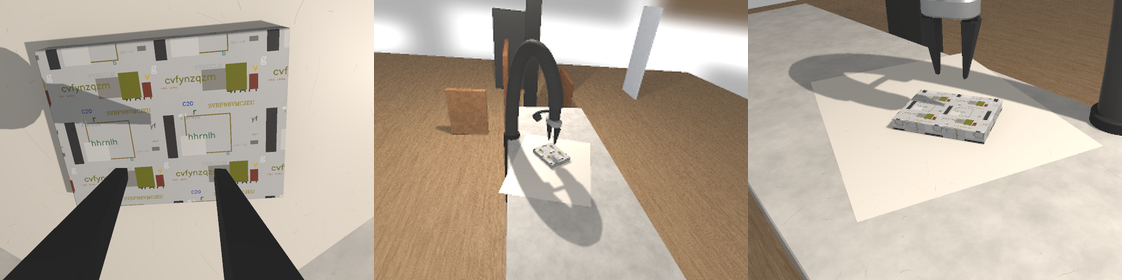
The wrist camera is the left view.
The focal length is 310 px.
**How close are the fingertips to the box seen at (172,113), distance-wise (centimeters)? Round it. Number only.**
6

